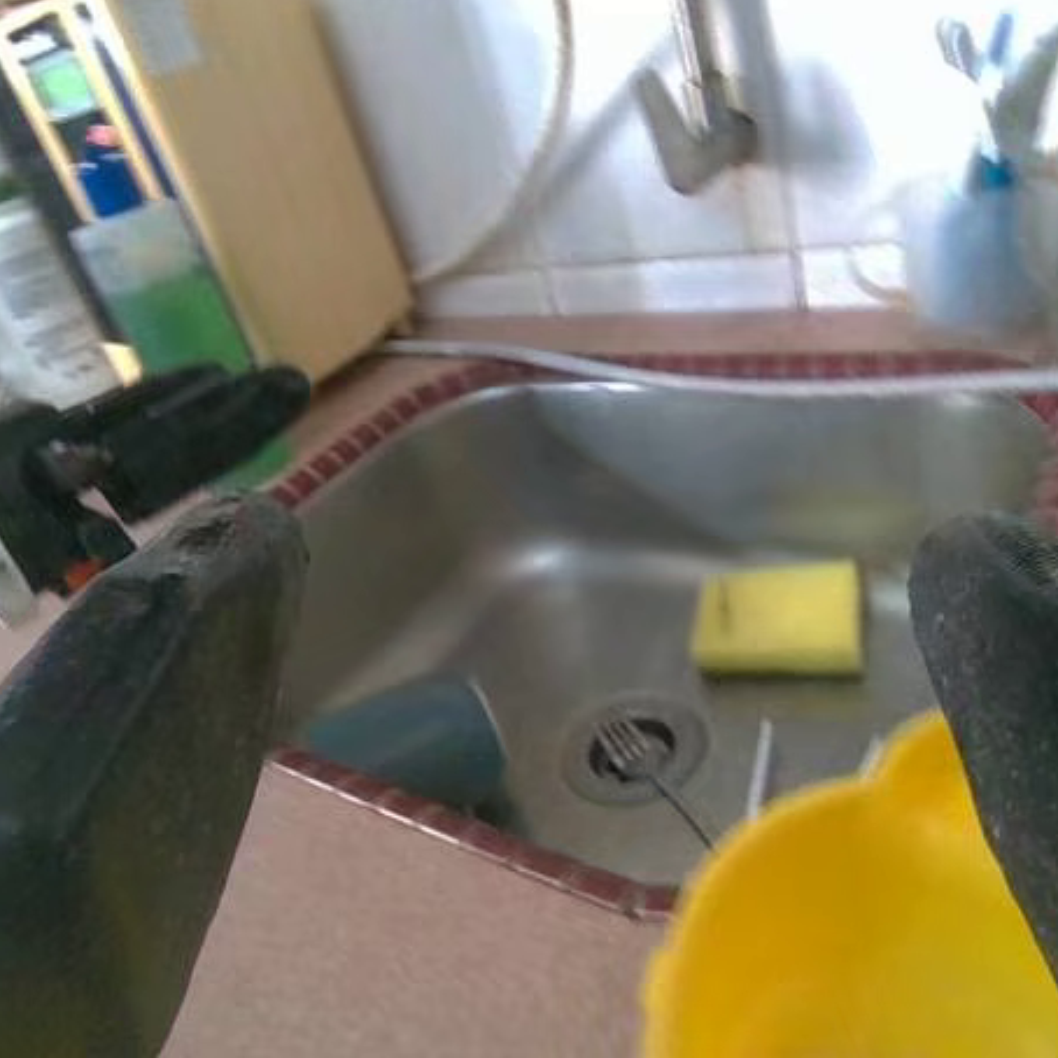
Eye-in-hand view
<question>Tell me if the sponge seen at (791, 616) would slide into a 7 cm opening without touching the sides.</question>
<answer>no</answer>
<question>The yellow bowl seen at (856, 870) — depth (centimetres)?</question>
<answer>The yellow bowl seen at (856, 870) sits about 16.3 cm away.</answer>
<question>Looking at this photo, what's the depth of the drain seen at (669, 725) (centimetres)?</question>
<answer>Its depth is about 54.1 cm.</answer>
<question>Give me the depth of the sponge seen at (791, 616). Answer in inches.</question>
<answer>It's about 21.4 in away.</answer>
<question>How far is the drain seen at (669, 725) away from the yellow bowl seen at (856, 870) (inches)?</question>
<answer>They're about 15.2 in apart.</answer>
